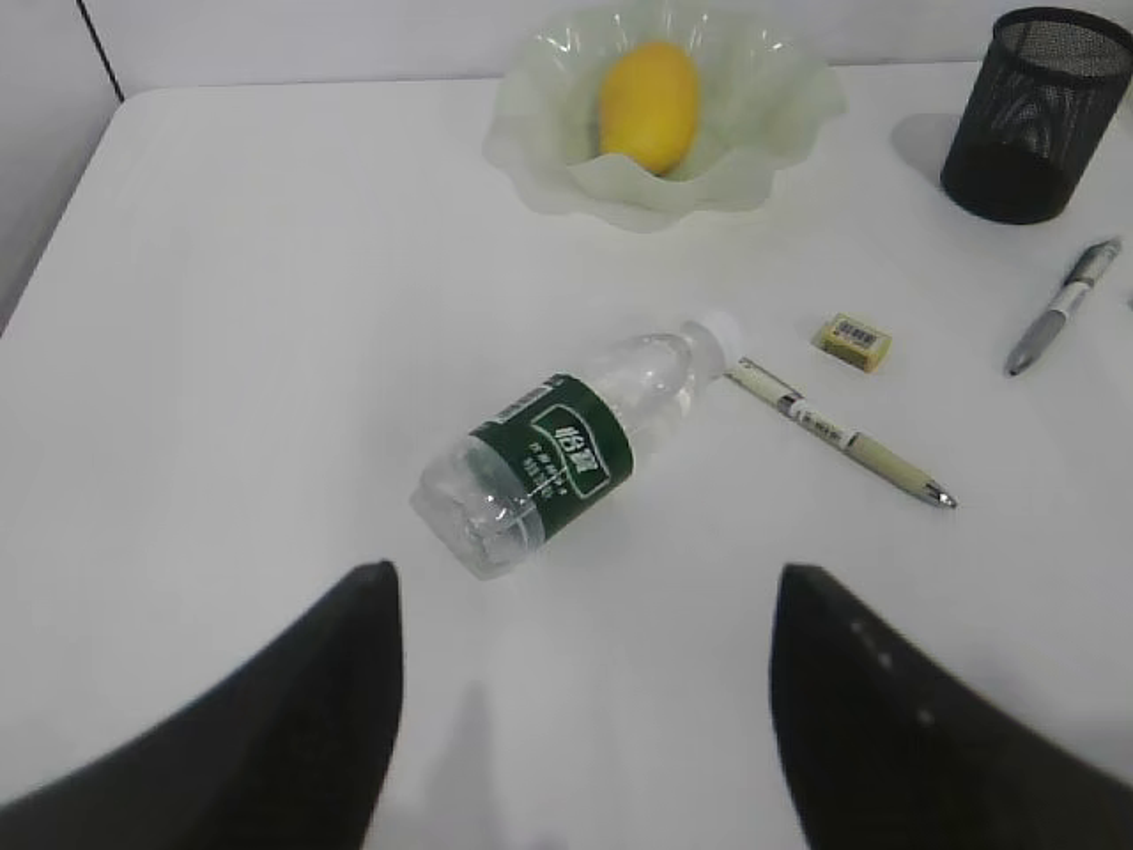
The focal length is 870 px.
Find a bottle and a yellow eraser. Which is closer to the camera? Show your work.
Bottle: pixel (560, 447), depth: about 36.8 cm
Yellow eraser: pixel (843, 337), depth: about 46.9 cm
Depths: 36.8 < 46.9
Closer: bottle
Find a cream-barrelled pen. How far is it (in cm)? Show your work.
Position in the image: (746, 372)
Endpoints: (734, 366), (953, 507)
Size in pixels = sqrt((953 - 734)^2 + (507 - 366)^2) = 260 px
Real size: about 12.6 cm
Depth = focal length * real size / size in pixels = 870 * 12.6 / 260 = 42.2 cm
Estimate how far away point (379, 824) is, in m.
0.32
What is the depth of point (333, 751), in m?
0.09
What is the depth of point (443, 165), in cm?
59.2
